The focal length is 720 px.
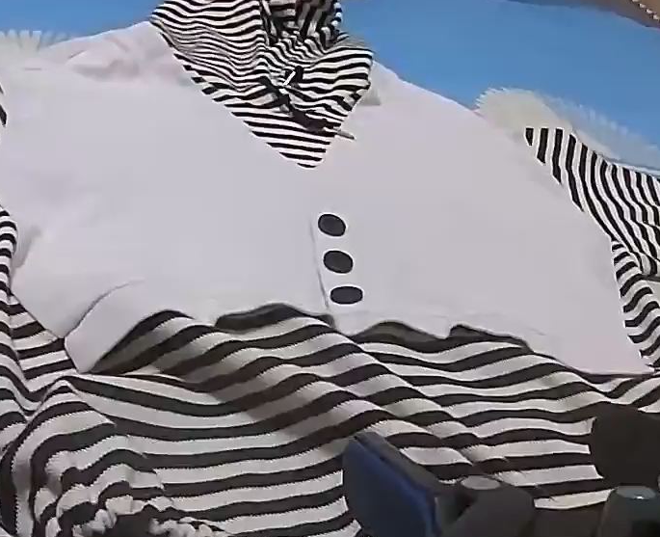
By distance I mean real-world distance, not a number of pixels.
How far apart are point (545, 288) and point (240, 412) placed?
0.262 m

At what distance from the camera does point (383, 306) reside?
0.438 m

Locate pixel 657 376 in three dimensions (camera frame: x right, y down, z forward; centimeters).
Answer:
(21.5, 6.7, 42.5)

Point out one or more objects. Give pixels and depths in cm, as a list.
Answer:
- white vest panel [254, 204]: 50.3 cm

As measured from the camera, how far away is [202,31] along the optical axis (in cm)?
75.9

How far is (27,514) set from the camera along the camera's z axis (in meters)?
0.248

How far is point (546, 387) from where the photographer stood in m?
0.394

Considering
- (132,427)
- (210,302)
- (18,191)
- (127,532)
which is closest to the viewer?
(127,532)

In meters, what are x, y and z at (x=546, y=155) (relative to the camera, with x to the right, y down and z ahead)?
(0.215, -0.107, 0.673)

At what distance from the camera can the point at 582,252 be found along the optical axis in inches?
21.52

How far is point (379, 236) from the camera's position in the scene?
50.8 centimetres

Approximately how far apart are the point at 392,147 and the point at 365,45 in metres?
0.199

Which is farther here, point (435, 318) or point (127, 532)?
point (435, 318)

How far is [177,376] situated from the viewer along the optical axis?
33.9 centimetres

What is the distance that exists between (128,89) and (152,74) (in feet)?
0.144

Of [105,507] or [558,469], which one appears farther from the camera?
[558,469]

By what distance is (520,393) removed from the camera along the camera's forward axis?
0.387 meters

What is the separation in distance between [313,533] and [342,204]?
0.289 m
